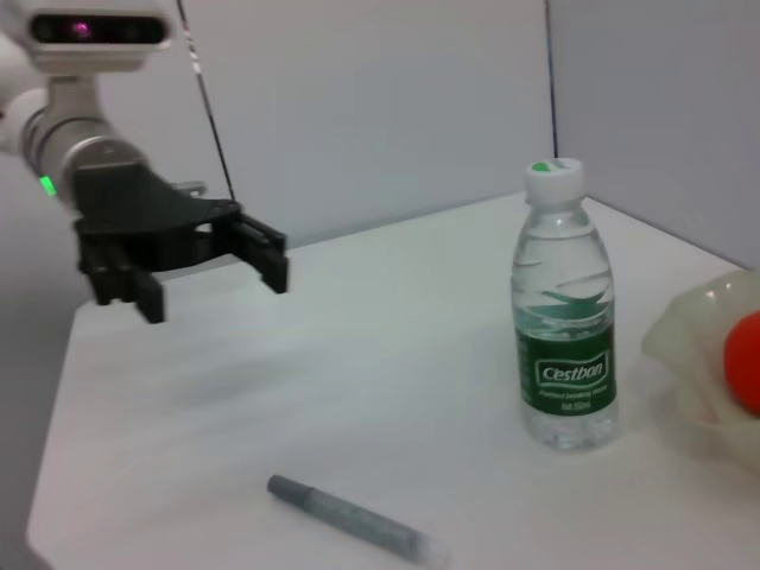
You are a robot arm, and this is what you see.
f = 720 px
Input: In a selfie-style mirrored version of this photo, is the fruit plate at x=684, y=341 on the left side?
Output: Yes
Input: Were the fruit plate at x=684, y=341 exchanged with an item placed at the very middle of the picture, in which direction, left or right, would the item be carried?
Output: Right
